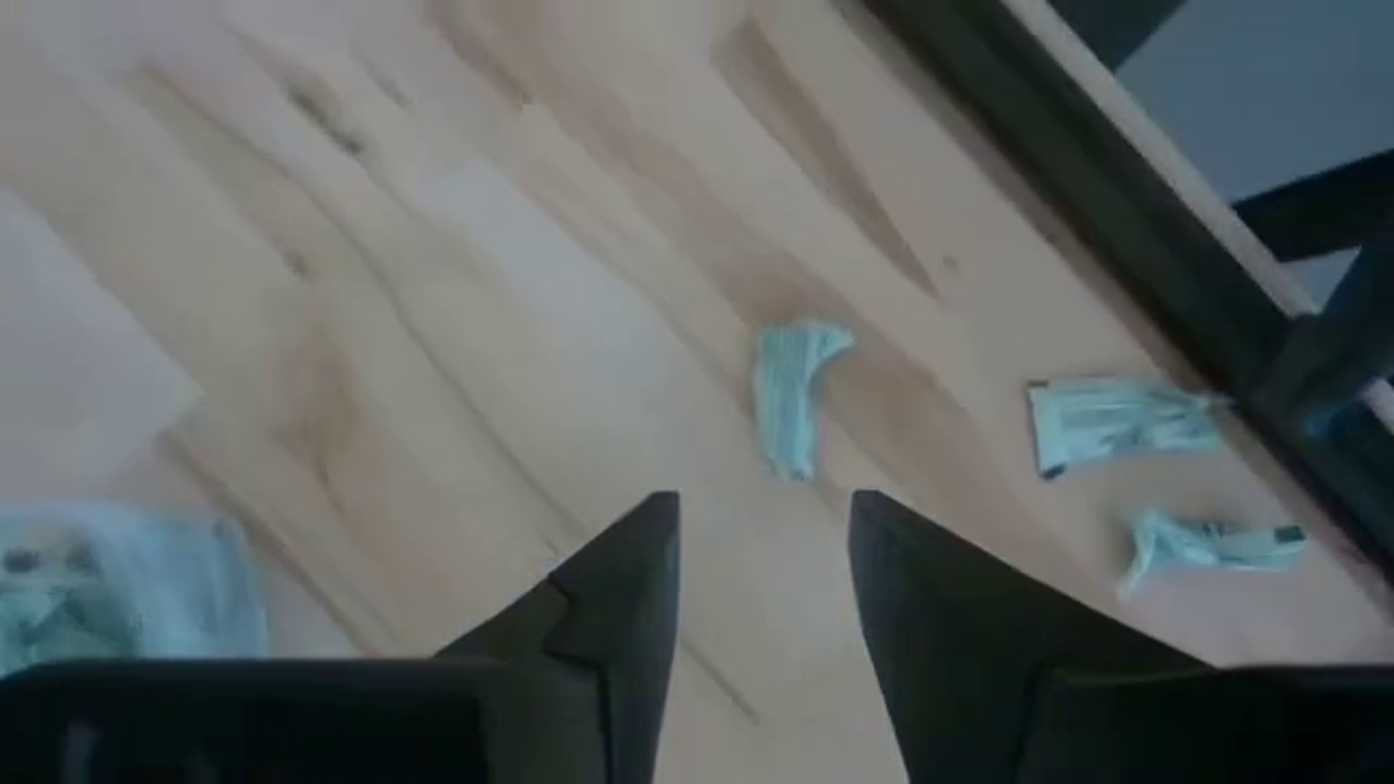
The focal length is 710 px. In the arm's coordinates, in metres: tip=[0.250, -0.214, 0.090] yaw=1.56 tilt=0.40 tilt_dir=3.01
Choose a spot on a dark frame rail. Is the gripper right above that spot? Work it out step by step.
Dark frame rail: pixel (1090, 162)
Spot straight below the gripper: (717, 469)
Gap right in the picture ≈ 0.109 m
Gap up in the picture ≈ 0.092 m
Picture right, in the arm's axes = (cos(yaw), sin(yaw)) = (cos(1.56), sin(1.56)) = (0.011, 1.000)
Picture up, in the arm's axes = (-sin(yaw), cos(yaw)) = (-1.000, 0.011)
Move = gap right · picture right + gap up · picture up = 0.109 · (0.011, 1.000) + 0.092 · (-1.000, 0.011) = (-0.091, 0.110) m
Target = tip + move = (0.250, -0.214) + (-0.091, 0.110) = (0.159, -0.104) m
Distance to move = √((-0.091)² + 0.110²) = 0.143 m
Lined up (within 0.02 m)? 0.143 ≥ 0.02, so no
